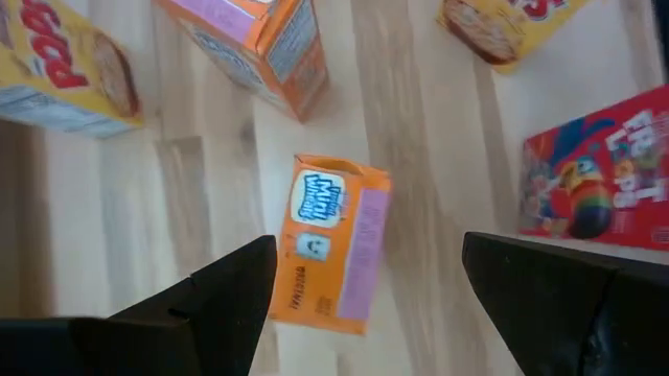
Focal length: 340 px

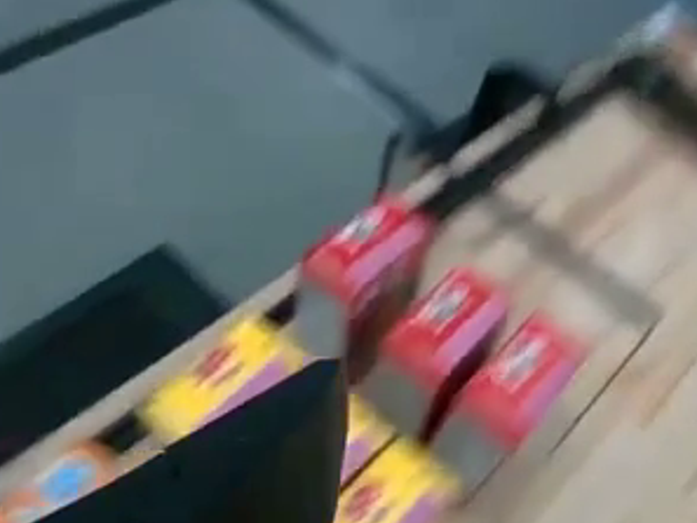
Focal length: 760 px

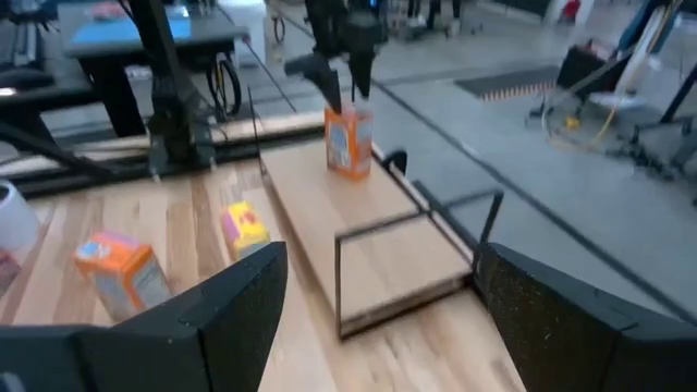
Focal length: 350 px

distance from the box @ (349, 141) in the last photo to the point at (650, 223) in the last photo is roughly 209.8 cm
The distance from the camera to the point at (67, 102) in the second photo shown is 183.4 cm.
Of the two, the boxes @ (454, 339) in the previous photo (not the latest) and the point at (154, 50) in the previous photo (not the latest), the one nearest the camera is the boxes @ (454, 339) in the previous photo (not the latest).
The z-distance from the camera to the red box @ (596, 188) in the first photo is 18.0 cm.
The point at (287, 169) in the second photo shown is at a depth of 177.7 cm.
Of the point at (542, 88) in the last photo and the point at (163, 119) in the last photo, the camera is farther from the point at (542, 88) in the last photo.
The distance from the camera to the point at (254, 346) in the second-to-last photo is 39.1 cm.
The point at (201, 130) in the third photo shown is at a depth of 77.9 cm.
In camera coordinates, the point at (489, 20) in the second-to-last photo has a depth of 217.0 cm.
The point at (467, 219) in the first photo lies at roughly 25.5 cm from the camera.
